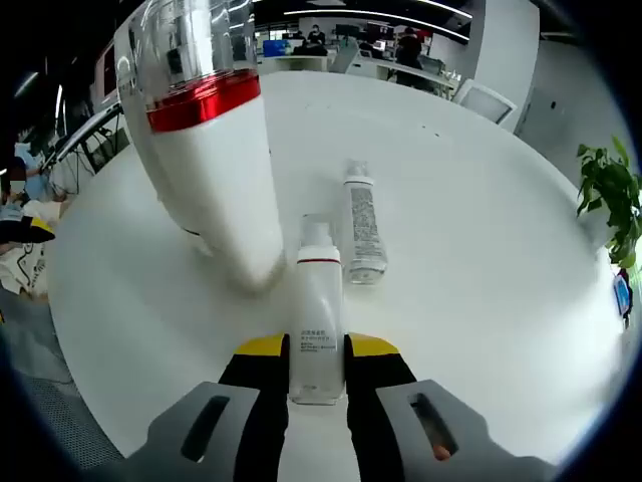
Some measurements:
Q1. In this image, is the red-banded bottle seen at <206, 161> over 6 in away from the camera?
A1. Nope

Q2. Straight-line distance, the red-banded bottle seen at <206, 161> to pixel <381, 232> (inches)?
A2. 6.0 in

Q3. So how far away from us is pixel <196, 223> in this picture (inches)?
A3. 3.6 in

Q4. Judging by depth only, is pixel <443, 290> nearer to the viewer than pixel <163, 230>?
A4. Yep

